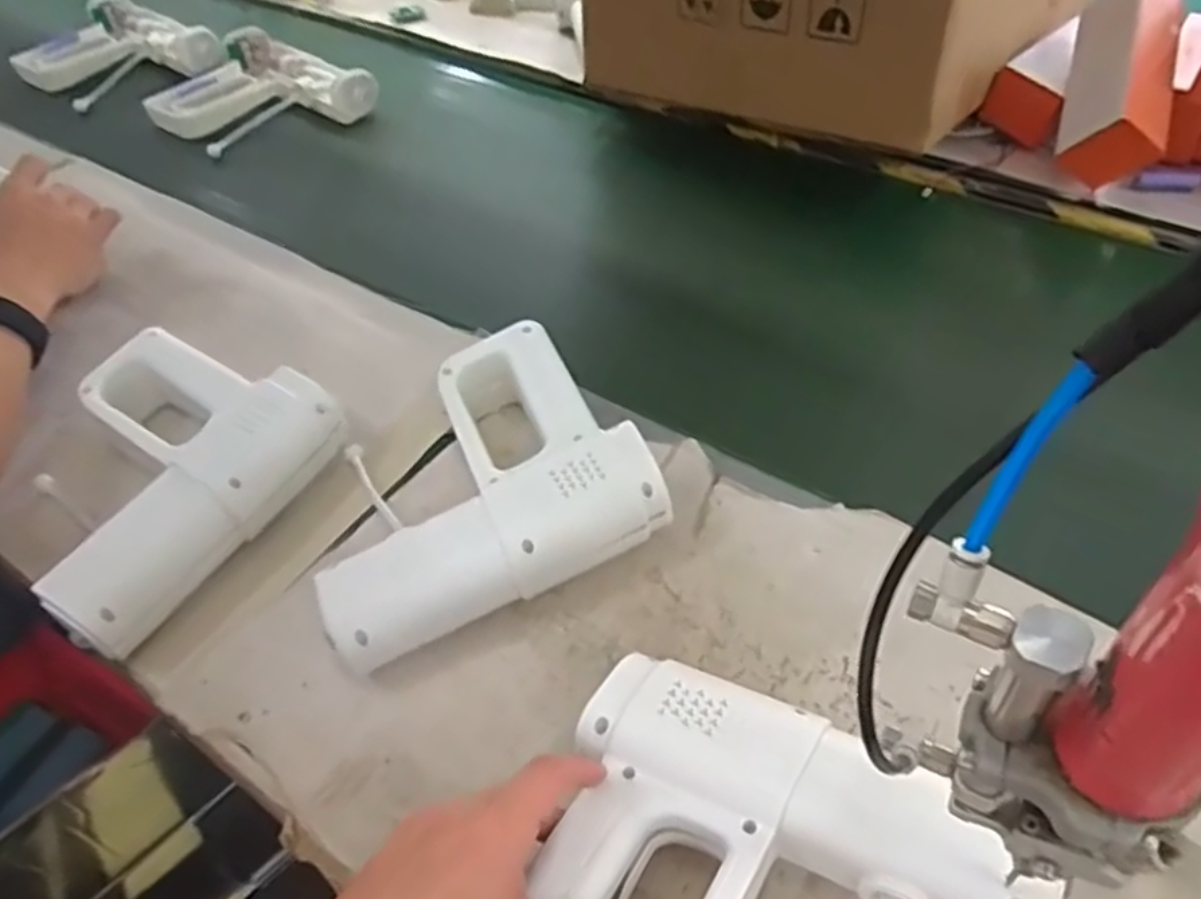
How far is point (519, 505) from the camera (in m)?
0.512
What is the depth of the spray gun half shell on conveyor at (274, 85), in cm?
100.1
